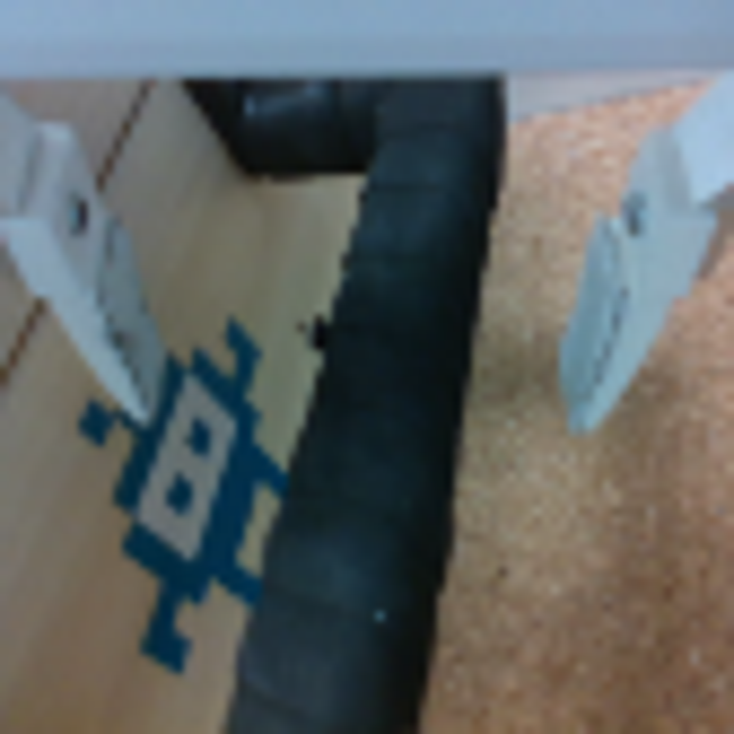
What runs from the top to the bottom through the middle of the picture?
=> It is a long, dark bar-like object that looks wrapped in black tape.
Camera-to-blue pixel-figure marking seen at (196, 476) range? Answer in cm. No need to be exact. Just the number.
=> 22
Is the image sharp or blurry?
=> Blurry and low-resolution
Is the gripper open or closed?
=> The gripper is open, with its two fingers spread apart.
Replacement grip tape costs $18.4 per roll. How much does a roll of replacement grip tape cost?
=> A roll of replacement grip tape costs $18.4.
